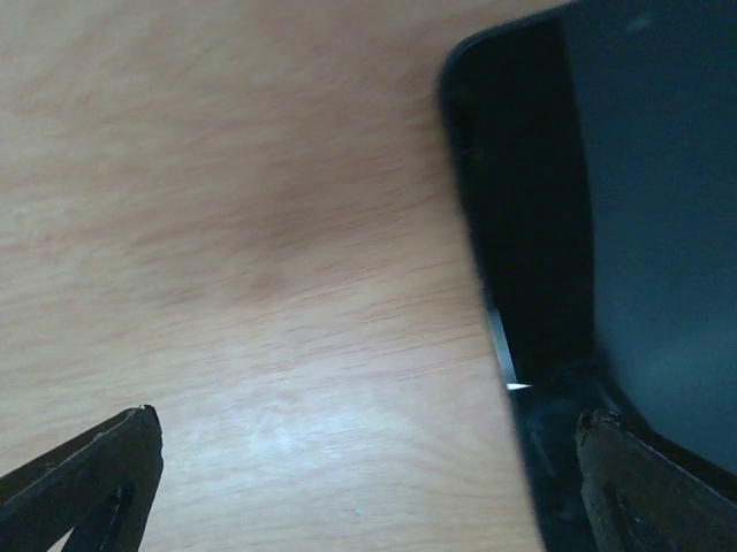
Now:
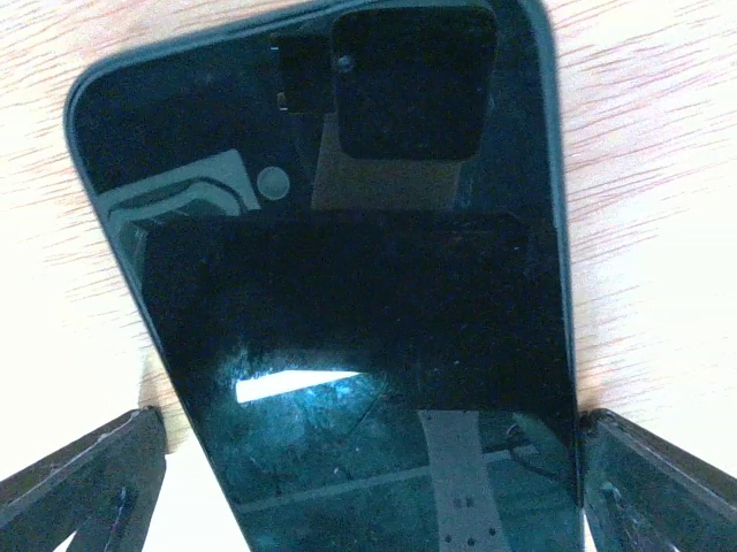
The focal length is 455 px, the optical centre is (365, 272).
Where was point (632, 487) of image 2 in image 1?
on the gripper
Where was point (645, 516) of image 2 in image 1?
on the gripper
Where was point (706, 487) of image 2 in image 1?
on the gripper
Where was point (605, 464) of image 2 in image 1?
on the gripper
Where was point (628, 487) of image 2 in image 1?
on the gripper
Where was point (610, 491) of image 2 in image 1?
on the gripper
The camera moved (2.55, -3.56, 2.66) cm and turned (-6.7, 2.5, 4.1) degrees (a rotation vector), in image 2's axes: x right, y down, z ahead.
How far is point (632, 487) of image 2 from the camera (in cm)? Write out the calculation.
Same point in image 1: it moves with the camera, so can't triangulate
Estimated depth ≈ 7.4 cm
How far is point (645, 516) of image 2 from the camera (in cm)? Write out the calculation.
Same point in image 1: it moves with the camera, so can't triangulate
Estimated depth ≈ 7.1 cm
